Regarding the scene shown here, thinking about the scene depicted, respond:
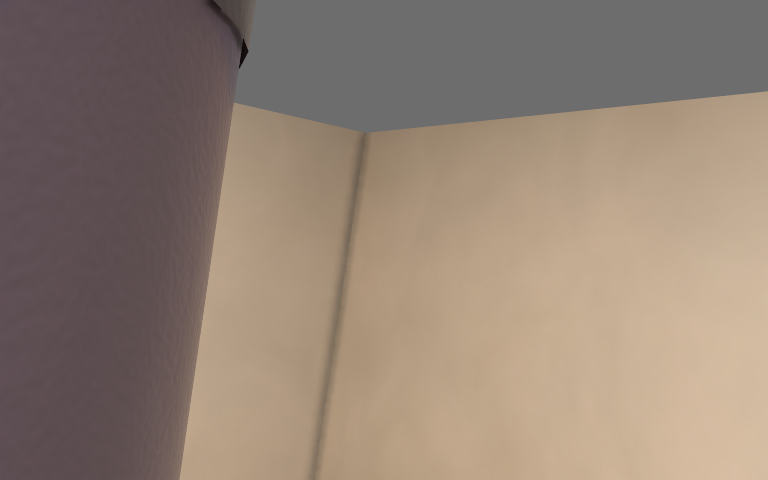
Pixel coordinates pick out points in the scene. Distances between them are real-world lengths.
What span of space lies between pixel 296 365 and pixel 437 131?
0.804 m

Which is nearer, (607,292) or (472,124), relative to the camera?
(607,292)

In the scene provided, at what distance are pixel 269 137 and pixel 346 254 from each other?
417 millimetres

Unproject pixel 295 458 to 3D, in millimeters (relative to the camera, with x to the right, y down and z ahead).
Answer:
(-262, 648, 2081)

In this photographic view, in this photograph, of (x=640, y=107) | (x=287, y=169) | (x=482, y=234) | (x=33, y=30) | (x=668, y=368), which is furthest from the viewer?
(x=287, y=169)

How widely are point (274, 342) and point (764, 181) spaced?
1377 millimetres

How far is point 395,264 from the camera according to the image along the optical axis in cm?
186.6

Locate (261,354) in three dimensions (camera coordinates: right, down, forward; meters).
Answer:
(-0.349, 0.326, 2.001)

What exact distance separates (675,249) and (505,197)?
0.447 meters

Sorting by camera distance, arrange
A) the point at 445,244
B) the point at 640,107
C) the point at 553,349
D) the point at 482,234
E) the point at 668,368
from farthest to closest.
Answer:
the point at 445,244, the point at 482,234, the point at 553,349, the point at 640,107, the point at 668,368

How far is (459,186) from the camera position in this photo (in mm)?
1661

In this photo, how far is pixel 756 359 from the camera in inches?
39.11

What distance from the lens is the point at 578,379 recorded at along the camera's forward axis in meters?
1.271

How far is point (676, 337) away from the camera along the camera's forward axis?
110.8cm

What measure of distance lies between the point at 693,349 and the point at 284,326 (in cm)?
122.0

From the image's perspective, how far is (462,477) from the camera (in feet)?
4.982

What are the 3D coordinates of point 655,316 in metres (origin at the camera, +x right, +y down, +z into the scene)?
(0.443, 0.125, 1.147)

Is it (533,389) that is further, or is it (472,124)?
(472,124)

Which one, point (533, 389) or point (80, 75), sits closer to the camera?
point (80, 75)

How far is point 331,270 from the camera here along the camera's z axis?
6.852 feet

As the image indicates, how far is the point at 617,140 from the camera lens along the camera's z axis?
1.262 m

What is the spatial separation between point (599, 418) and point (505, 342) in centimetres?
28.2

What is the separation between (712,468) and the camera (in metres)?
1.030
